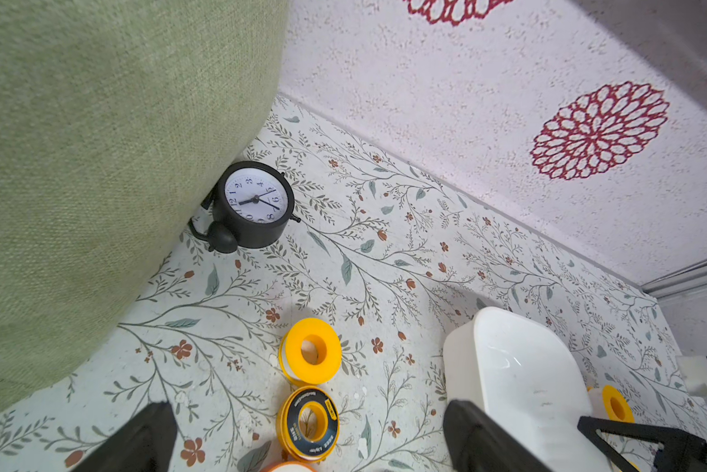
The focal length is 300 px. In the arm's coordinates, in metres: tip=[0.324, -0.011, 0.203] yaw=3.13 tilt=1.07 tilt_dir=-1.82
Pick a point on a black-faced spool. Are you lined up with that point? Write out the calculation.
Black-faced spool: at (308, 427)
Spot straight below the gripper: (226, 435)
Error right in the picture ≈ 0.072 m
Error up in the picture ≈ 0.006 m
Picture right, in the arm's axes = (cos(yaw), sin(yaw)) = (cos(3.13), sin(3.13)) = (-1.000, 0.012)
Picture up, in the arm's axes = (-sin(yaw), cos(yaw)) = (-0.012, -1.000)
Move = error right × picture right + error up × picture up = 0.072 × (-1.000, 0.012) + 0.006 × (-0.012, -1.000) = (-0.072, -0.005) m
New position = tip + move = (0.324, -0.011) + (-0.072, -0.005) = (0.252, -0.016) m
Length of the move = √((-0.072)² + (-0.005)²) = 0.072 m
Lined up (within 0.02 m)? 0.072 ≥ 0.02, so no
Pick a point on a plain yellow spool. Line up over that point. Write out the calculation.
Plain yellow spool: at (311, 348)
Spot straight below the gripper: (226, 435)
Error right in the picture ≈ 0.073 m
Error up in the picture ≈ 0.073 m
Picture right, in the arm's axes = (cos(yaw), sin(yaw)) = (cos(3.13), sin(3.13)) = (-1.000, 0.012)
Picture up, in the arm's axes = (-sin(yaw), cos(yaw)) = (-0.012, -1.000)
Move = error right × picture right + error up × picture up = 0.073 × (-1.000, 0.012) + 0.073 × (-0.012, -1.000) = (-0.074, -0.072) m
New position = tip + move = (0.324, -0.011) + (-0.074, -0.072) = (0.250, -0.083) m
Length of the move = √((-0.074)² + (-0.072)²) = 0.103 m
Lined up before moving (within 0.02 m)? 0.103 ≥ 0.02, so no
